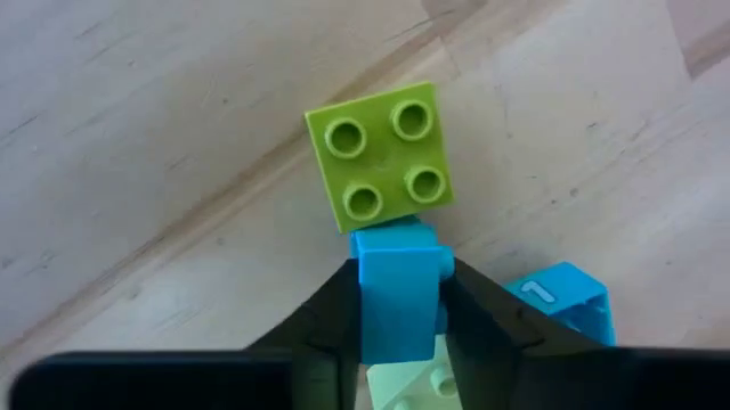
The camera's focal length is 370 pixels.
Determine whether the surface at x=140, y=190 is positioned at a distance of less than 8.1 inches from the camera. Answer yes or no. Yes.
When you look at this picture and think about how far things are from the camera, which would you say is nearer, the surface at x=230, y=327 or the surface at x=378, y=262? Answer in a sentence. Between the surface at x=230, y=327 and the surface at x=378, y=262, the one that comes first in depth is the surface at x=378, y=262.
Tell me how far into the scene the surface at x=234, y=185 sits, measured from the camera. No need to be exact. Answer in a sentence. The camera is separated from the surface at x=234, y=185 by 4 inches.
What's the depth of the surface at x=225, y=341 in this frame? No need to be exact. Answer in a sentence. The distance from the camera to the surface at x=225, y=341 is 5 inches.
